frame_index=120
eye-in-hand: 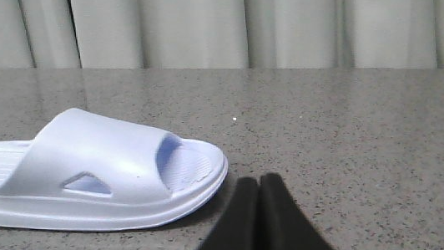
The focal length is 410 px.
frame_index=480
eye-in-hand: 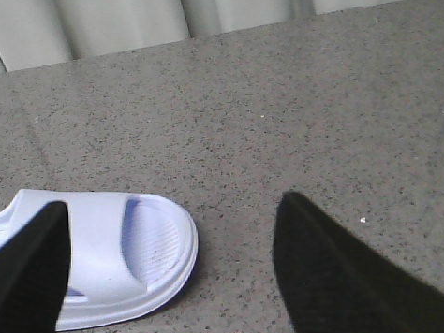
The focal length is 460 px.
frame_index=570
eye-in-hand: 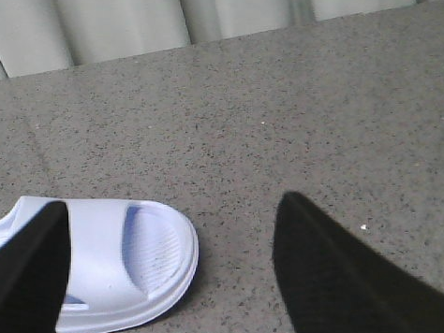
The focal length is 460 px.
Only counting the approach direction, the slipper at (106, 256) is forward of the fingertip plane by 15 centimetres.
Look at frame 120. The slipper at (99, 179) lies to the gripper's left.
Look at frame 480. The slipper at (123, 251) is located 20 centimetres from the end effector's fingertips.
